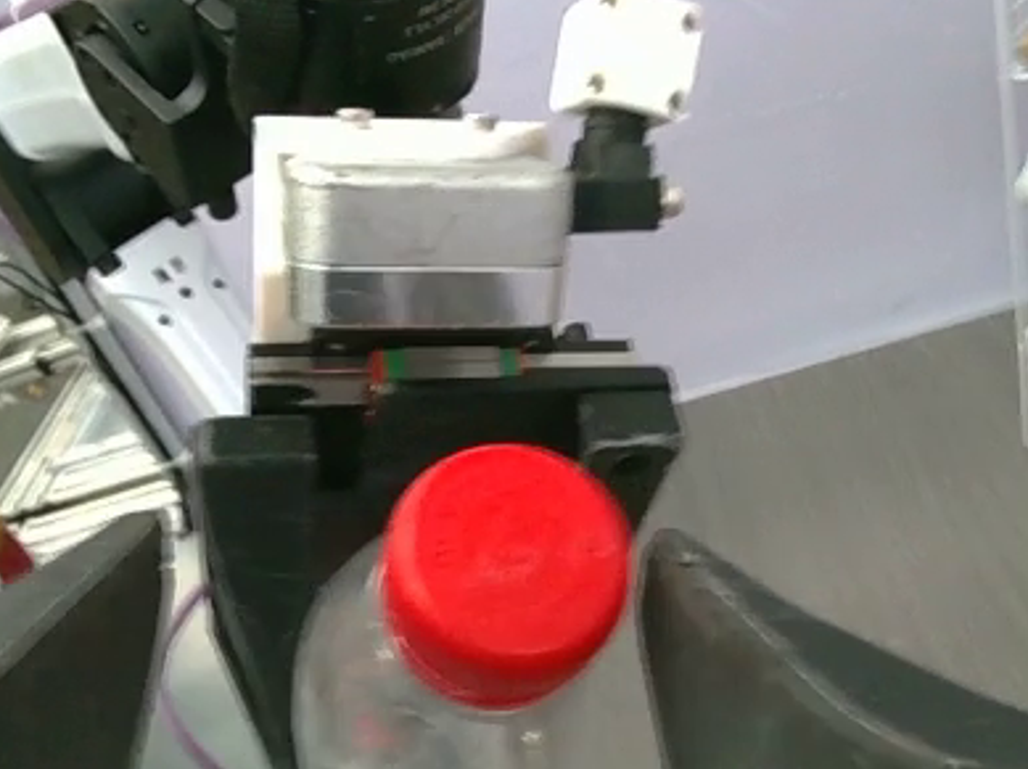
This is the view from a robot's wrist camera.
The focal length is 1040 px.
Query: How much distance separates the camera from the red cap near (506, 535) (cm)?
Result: About 13.0 centimeters.
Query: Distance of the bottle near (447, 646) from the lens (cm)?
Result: I'd estimate 12.4 centimeters.
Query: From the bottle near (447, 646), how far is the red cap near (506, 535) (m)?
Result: They're about 0.016 meters apart.
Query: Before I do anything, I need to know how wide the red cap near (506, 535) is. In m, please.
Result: Roughly 0.031 meters.
